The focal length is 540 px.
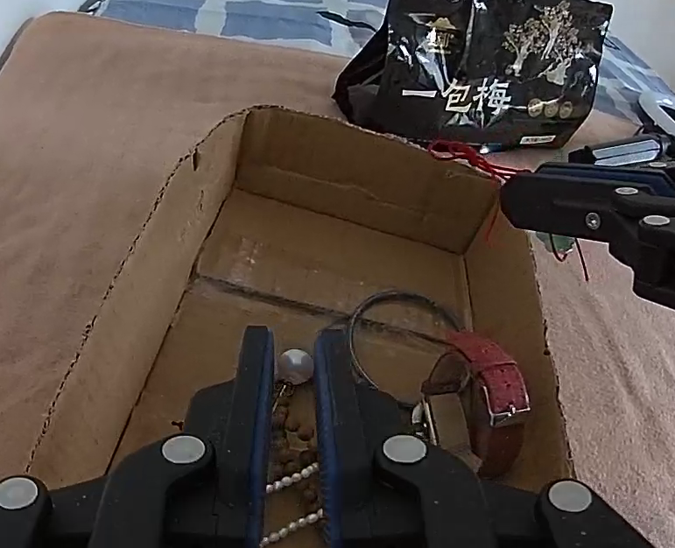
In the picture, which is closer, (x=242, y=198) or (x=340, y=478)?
(x=340, y=478)

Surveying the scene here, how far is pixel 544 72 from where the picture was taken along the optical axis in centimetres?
42.0

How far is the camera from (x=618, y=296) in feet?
1.170

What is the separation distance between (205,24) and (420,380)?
0.455m

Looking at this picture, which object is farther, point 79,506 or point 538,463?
point 538,463

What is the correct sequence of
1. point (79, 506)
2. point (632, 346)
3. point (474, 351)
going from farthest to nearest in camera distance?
point (632, 346) → point (474, 351) → point (79, 506)

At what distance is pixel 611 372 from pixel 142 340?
270mm

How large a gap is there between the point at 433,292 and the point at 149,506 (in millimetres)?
257

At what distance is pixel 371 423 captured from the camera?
0.093 meters

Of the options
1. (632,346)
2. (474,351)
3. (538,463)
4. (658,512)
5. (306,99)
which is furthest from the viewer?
(306,99)

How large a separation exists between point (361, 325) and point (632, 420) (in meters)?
0.177

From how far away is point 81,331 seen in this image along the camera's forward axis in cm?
23.7

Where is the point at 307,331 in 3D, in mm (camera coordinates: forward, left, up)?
(266, 14, -28)

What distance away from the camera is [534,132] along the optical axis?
17.78 inches

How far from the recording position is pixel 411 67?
1.199 feet

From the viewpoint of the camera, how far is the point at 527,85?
1.380ft

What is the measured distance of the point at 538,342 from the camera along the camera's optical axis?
0.229 meters

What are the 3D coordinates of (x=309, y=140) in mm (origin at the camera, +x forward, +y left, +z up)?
(305, 16, 77)

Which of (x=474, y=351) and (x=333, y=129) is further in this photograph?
(x=333, y=129)

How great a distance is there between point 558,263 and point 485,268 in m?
0.094

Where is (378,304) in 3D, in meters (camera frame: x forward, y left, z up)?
(0.291, -0.022, -0.016)

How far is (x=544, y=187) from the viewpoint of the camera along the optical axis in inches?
6.40

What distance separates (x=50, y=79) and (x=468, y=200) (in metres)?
0.323
